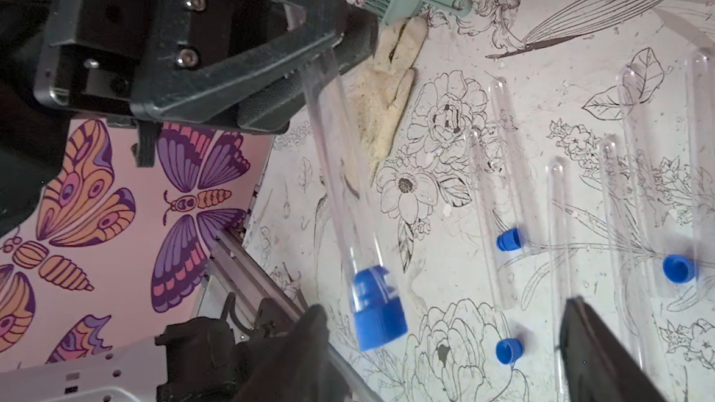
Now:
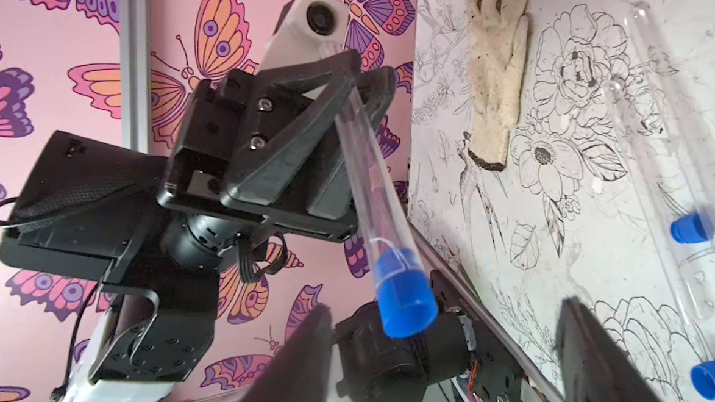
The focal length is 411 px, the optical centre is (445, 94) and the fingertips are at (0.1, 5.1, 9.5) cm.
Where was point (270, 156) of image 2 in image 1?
[210, 86]
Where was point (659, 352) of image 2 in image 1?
[474, 342]
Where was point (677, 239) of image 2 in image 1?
[501, 248]
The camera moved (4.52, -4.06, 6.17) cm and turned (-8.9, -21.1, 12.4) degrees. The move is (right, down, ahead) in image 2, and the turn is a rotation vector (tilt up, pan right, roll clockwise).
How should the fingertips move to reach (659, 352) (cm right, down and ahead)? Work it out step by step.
Same point in image 1: (474, 342)
Lens distortion: small
With the camera's turn undone = (474, 342) rotated by (8.9, 21.1, -12.4) degrees = (678, 256)
Parallax in y = 256 - 352 = -96 px
Pixels from centre = 256 - 94 = 162 px
Depth = (focal length * move down - pixels from centre * move ahead) / parallax = (411 * (-4.06) - 162 * 6.17) / (-96) = (-1668.66 - 999.54) / (-96) = -2668.2 / (-96) = 27.8 cm
Right of the camera ~ 14.5 cm
Down from the camera ~ 16.2 cm
Offset = (right, down, depth) - fingertips = (14.5, 16.2, 27.8) - (0.1, 5.1, 9.5) = (14.4, 11.1, 18.3) cm
If I closed now, would that point be between the fingertips? no
